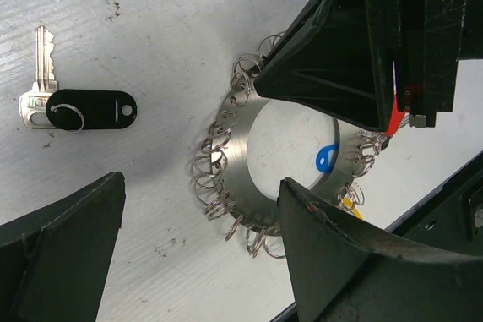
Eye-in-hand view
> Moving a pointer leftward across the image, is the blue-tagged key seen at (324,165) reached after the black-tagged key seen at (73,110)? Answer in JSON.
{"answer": "no"}
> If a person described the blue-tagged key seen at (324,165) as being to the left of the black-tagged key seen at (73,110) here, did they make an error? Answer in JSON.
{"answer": "yes"}
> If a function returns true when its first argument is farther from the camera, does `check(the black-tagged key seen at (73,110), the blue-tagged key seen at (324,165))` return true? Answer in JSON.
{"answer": "no"}
